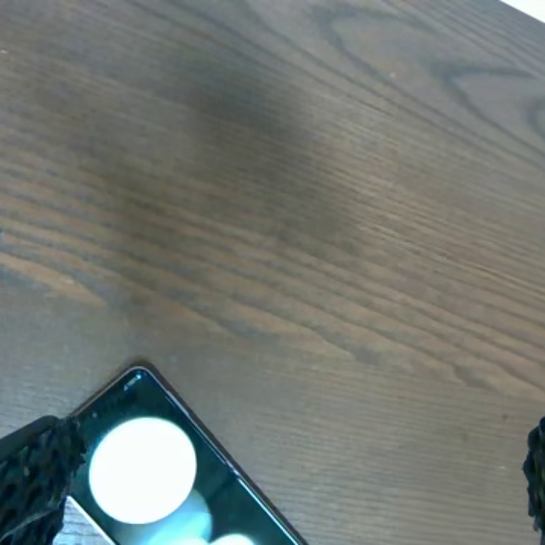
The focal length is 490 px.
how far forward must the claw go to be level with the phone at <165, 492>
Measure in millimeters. About 118 millimeters
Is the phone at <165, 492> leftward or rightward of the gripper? Left
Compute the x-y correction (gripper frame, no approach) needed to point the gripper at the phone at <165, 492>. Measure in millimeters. 76 millimeters to the left, then 155 millimeters down
